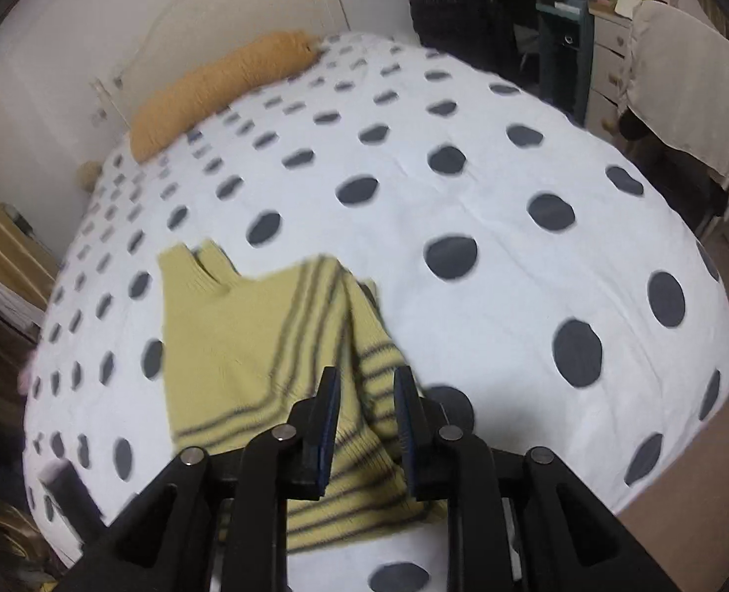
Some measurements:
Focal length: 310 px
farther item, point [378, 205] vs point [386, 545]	Point [378, 205]
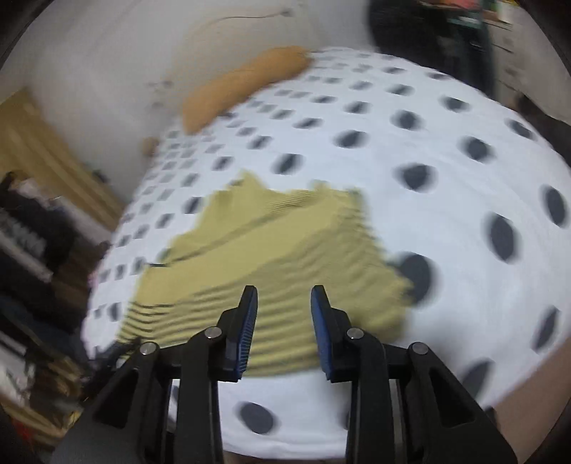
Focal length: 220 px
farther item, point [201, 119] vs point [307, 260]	Point [201, 119]
